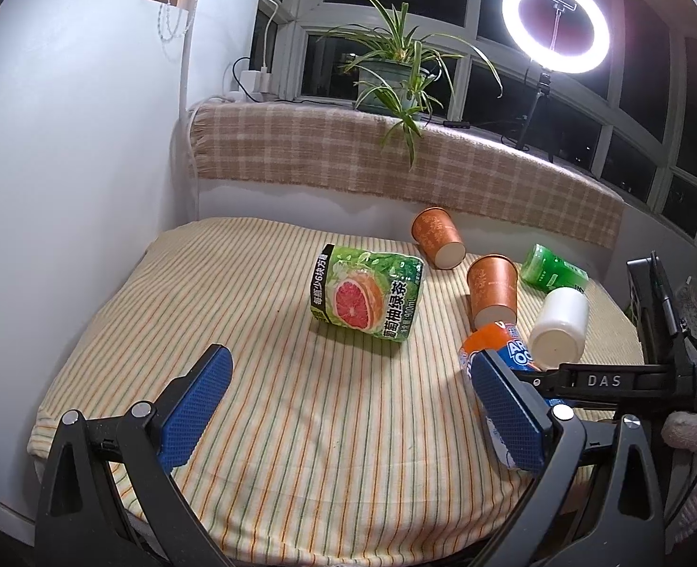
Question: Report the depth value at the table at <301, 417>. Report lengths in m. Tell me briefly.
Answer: Maybe 0.210 m.

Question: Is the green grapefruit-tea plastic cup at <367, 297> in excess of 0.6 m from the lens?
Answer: No

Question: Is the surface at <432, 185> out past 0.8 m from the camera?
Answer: No

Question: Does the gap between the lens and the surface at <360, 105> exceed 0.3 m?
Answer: Yes

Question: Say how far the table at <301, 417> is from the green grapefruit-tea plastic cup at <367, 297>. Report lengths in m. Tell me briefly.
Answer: Estimated: 0.115 m.

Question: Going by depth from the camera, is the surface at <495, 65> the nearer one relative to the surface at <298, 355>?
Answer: No

